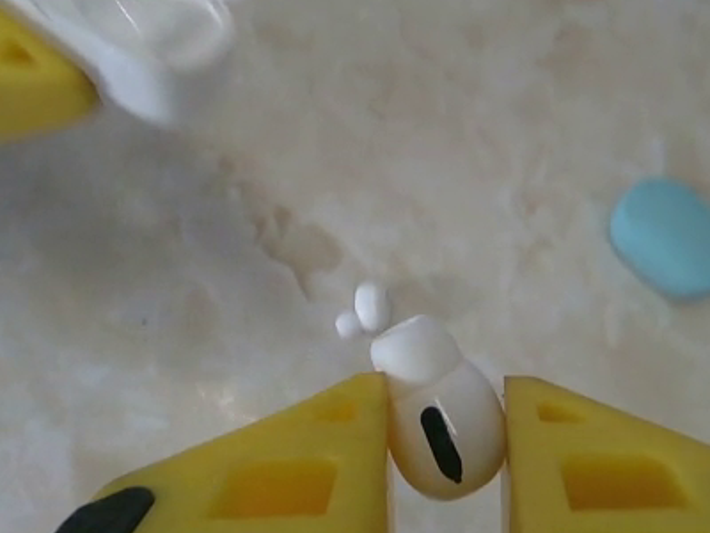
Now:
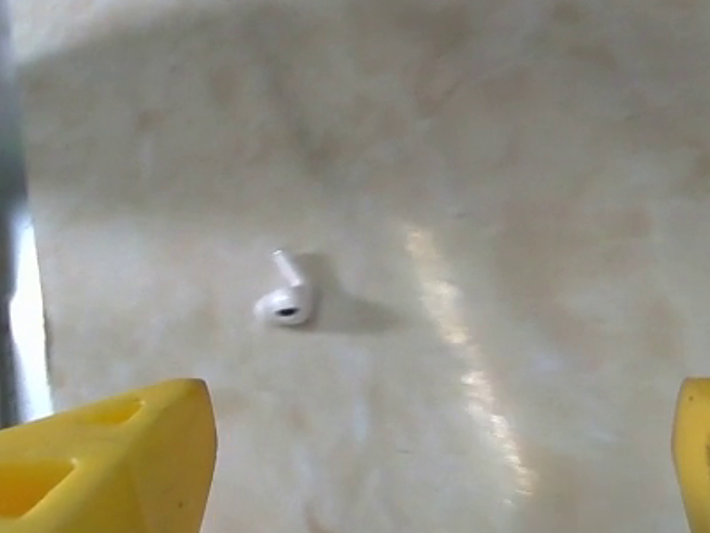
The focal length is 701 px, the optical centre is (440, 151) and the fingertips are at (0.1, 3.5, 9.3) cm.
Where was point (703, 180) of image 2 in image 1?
[226, 177]
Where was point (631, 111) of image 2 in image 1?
[157, 126]
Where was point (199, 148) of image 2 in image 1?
out of view
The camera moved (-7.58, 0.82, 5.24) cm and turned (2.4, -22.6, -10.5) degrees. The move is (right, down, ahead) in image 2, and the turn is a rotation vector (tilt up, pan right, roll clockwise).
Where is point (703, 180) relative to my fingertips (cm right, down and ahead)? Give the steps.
In image 1: (226, 177)
Lens distortion: small
Without the rotation = (226, 177) rotated by (-2.4, 22.6, 10.5) degrees = (504, 192)
Parallax in x = 504 - 703 = -199 px
Pixels from centre = 504 - 440 = 64 px
Depth = (focal length * move right - pixels from centre * move ahead) / parallax = (701 * (-7.58) - 64 * 5.24) / (-199) = (-5313.58 - 335.36) / (-199) = -5648.94 / (-199) = 28.4 cm
Right of the camera = (x - centre x) * depth / focal length = (703 - 440) * 28.4 / 701 = 10.7 cm
Down from the camera = (y - centre y) * depth / focal length = (180 - 151) * 28.4 / 701 = 1.2 cm
Offset = (right, down, depth) - fingertips = (10.7, 1.2, 28.4) - (0.1, 3.5, 9.3) = (10.6, -2.3, 19.1) cm
Between the fingers? no
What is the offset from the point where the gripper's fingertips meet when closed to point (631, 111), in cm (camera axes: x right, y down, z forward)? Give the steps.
In image 1: (157, 126)
Lens distortion: small
Without the rotation = (157, 126) rotated by (-2.4, 22.6, 10.5) degrees = (452, 133)
Parallax in x = 452 - 631 = -179 px
Pixels from centre = 452 - 440 = 12 px
Depth = (focal length * move right - pixels from centre * move ahead) / parallax = (701 * (-7.58) - 12 * 5.24) / (-179) = (-5313.58 - 62.88) / (-179) = -5376.46 / (-179) = 30.0 cm
Right of the camera = (x - centre x) * depth / focal length = (631 - 440) * 30.0 / 701 = 8.2 cm
Down from the camera = (y - centre y) * depth / focal length = (111 - 151) * 30.0 / 701 = -1.7 cm
Offset = (right, down, depth) - fingertips = (8.2, -1.7, 30.0) - (0.1, 3.5, 9.3) = (8.1, -5.2, 20.7) cm
Between the fingers? no
